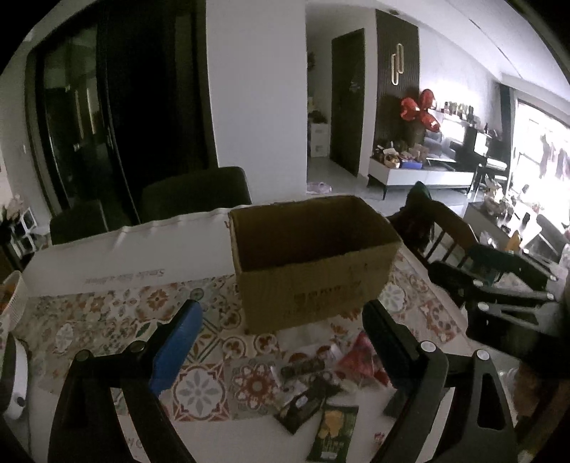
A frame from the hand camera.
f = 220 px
1. So how far away from us is the spot at x=299, y=120 in this picture?
a) 261 centimetres
b) 545 centimetres
c) 125 centimetres
d) 1140 centimetres
c
2. The spot at x=410, y=92 is how far from the camera?
a) 297 centimetres
b) 182 centimetres
b
3. what is distance between the spot at x=129, y=340 and the spot at x=241, y=188
a) 12 centimetres
b) 5 centimetres
c) 55 centimetres
d) 26 centimetres
c
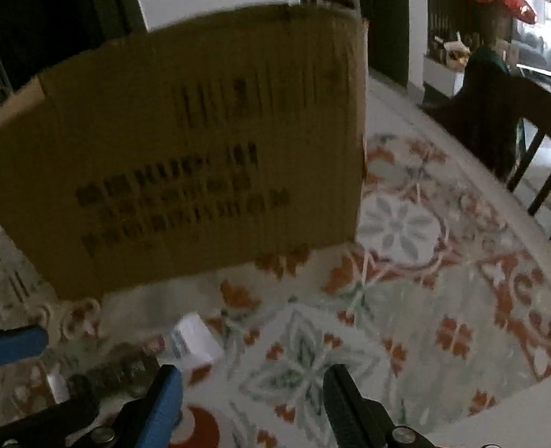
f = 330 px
4. So how far away from us is the spot at x=336, y=138 in this picture?
a) 17 centimetres
b) 24 centimetres
a
5. The spot at x=188, y=232 is how far from the camera?
a) 19 centimetres
b) 9 centimetres
a
6. what is distance between the spot at x=251, y=408 and the spot at x=115, y=222
a) 26 centimetres
b) 13 centimetres
c) 7 centimetres
b
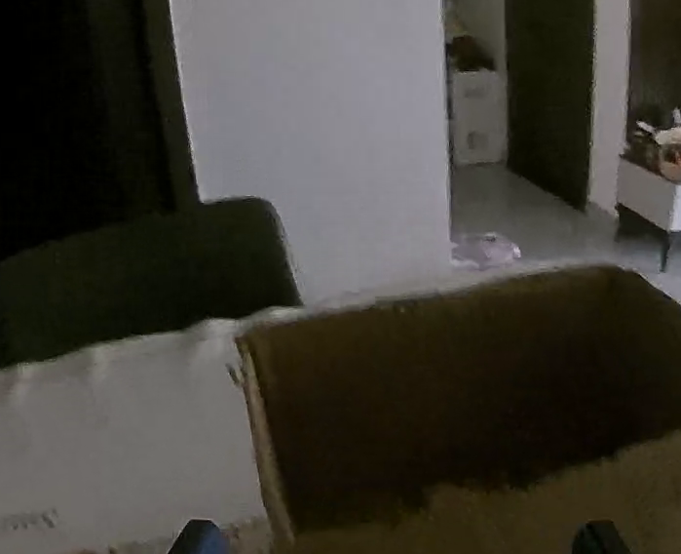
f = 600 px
7. So how far away from us is the spot at x=357, y=21 in this picture?
a) 127 centimetres
b) 198 centimetres
c) 309 centimetres
d) 483 centimetres
a
8. The spot at x=511, y=157 is how far from the camera?
a) 160 centimetres
b) 350 centimetres
b
9. what is distance between the spot at x=357, y=21 and the spot at x=459, y=105
a) 332 centimetres
b) 233 centimetres
b
